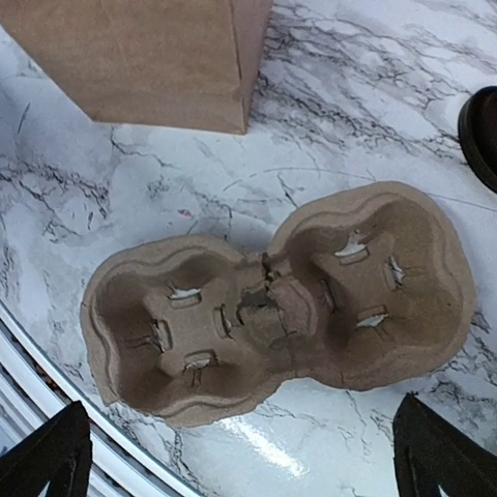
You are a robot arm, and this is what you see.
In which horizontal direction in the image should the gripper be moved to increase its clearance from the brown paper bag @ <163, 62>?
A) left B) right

B) right

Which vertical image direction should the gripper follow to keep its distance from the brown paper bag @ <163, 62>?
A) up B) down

B) down

